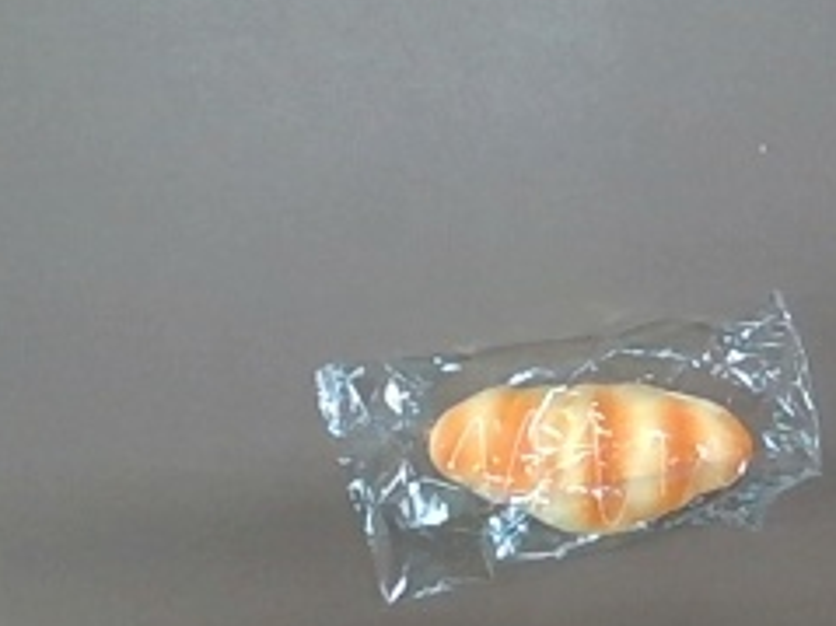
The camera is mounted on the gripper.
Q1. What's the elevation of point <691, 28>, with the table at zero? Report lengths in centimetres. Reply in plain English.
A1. Measured up from the table, point <691, 28> is at 0.0 cm.

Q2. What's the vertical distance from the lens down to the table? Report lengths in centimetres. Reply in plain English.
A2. The lens's height over the table is 56.4 cm.

